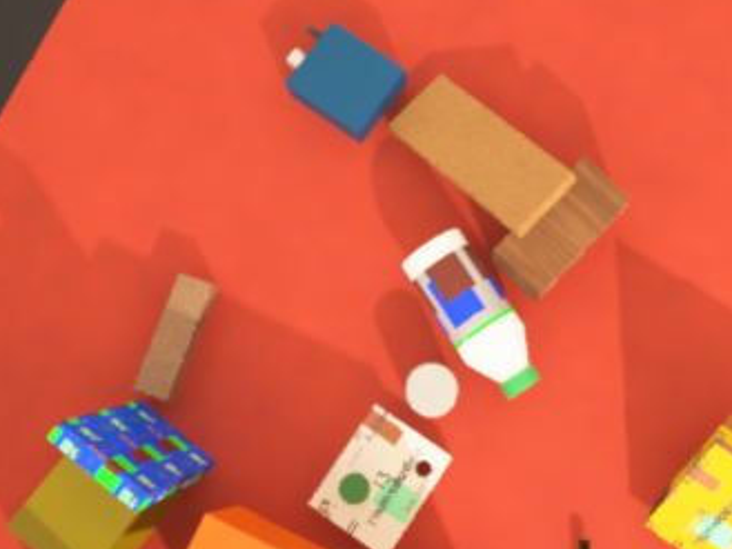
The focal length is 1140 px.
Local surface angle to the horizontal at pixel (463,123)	21 deg
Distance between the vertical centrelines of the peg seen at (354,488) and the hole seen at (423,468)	54 mm
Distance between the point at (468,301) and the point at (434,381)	67 mm
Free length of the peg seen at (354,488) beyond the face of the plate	10 mm
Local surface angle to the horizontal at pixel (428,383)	0 deg
